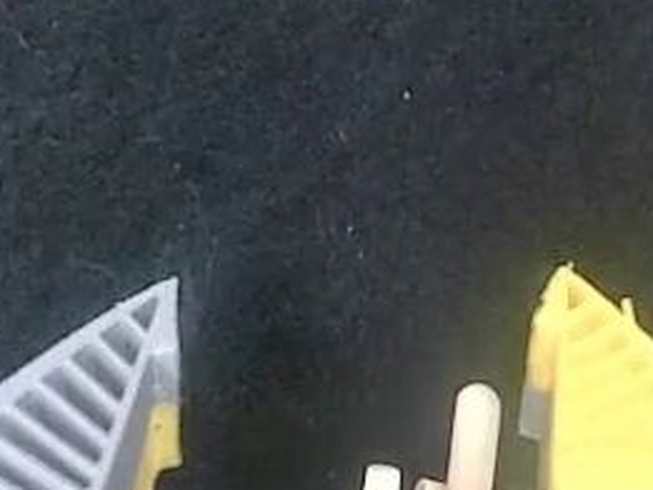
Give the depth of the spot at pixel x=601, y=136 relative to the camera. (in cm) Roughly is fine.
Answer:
17 centimeters, roughly.
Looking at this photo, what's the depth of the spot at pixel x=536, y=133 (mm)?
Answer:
I'd say 165 millimeters.
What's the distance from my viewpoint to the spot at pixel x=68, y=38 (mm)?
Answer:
Maybe 151 millimeters.
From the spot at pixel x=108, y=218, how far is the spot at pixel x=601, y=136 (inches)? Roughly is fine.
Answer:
I get 3 inches.
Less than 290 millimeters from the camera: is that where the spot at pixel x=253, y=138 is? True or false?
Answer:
true
